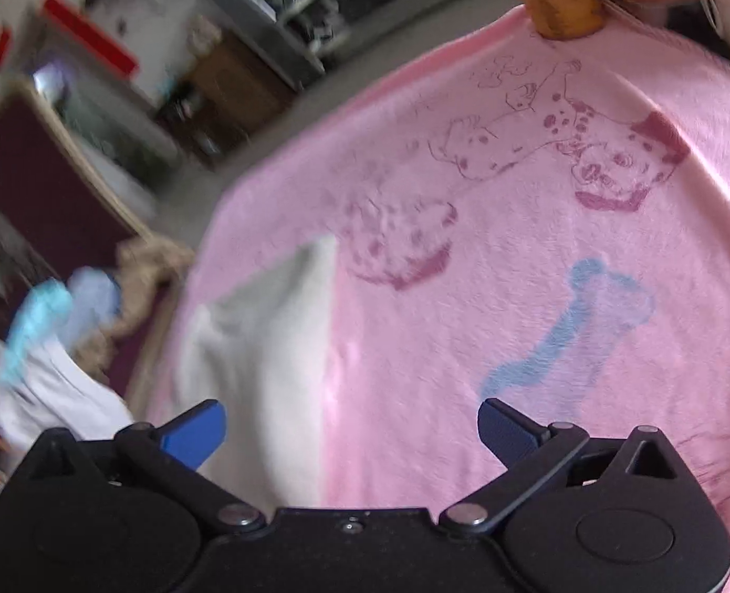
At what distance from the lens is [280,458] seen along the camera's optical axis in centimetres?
22.3

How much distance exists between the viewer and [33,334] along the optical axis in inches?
15.05

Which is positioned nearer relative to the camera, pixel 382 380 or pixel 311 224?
pixel 382 380

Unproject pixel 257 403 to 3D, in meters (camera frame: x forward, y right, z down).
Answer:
(0.246, -0.071, 0.071)

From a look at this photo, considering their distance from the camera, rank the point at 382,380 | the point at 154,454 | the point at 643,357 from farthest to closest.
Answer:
the point at 382,380 > the point at 643,357 > the point at 154,454

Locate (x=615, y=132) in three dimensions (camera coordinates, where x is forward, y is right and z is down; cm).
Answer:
(22.7, 18.6, -12.3)

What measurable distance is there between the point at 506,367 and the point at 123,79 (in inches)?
121.82

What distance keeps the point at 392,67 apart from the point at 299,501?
1.783 metres

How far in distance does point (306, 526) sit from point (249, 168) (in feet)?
6.905

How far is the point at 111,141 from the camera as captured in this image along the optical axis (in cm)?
277.6

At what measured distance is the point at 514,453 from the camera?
0.319 ft

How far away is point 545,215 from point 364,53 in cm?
213.5

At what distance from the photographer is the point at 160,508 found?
0.051 m

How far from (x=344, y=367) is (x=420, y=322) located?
0.207ft

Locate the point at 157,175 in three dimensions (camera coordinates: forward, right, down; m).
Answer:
(3.219, -1.962, -1.173)

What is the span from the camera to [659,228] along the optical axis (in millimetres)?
177

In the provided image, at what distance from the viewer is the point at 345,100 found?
1638 mm

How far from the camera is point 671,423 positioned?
0.129 meters

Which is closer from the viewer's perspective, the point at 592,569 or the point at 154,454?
the point at 592,569

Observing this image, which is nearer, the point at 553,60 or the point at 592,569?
the point at 592,569

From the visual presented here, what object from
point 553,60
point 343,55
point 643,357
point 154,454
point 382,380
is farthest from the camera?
point 343,55

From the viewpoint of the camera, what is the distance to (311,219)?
1.362 feet

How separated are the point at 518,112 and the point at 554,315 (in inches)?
8.17
